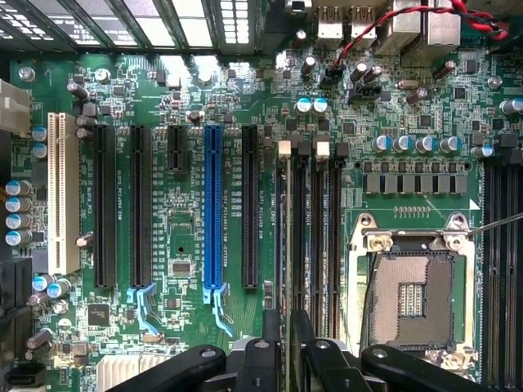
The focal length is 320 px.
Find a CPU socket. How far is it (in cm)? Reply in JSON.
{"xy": [409, 298], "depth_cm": 18.9}
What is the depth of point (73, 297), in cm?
18.3
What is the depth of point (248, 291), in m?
0.187
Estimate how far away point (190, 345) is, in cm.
18.6
